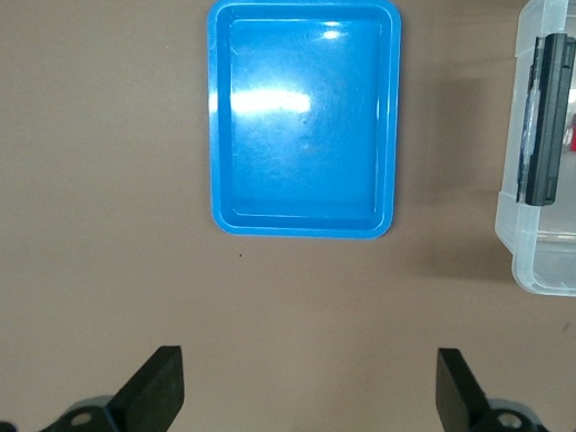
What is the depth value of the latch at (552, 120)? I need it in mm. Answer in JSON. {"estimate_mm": 453}
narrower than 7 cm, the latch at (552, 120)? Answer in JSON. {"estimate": true}
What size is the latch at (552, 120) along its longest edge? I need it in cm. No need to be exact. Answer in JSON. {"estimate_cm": 18}
